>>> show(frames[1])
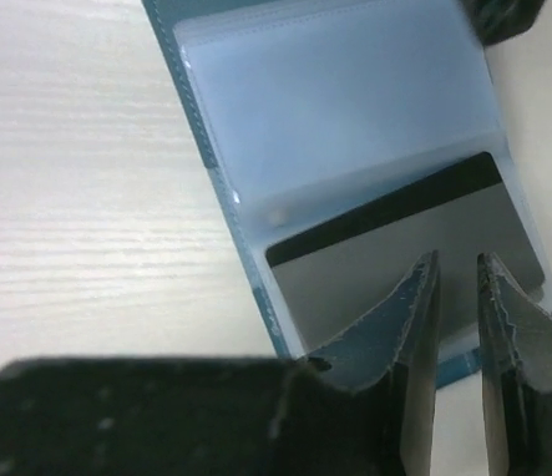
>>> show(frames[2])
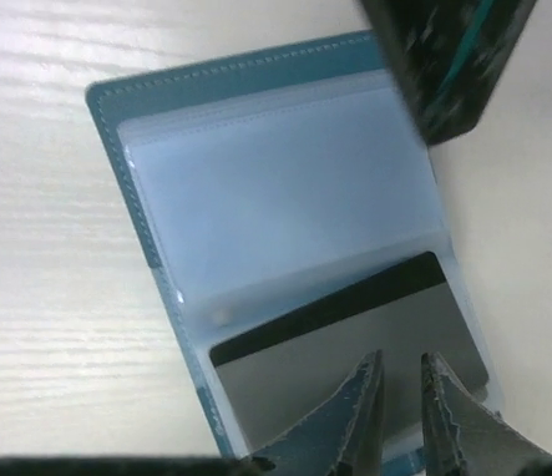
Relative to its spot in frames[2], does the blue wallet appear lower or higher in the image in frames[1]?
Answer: Higher.
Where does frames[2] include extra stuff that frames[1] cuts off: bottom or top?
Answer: Top.
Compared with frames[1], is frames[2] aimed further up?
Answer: Yes.
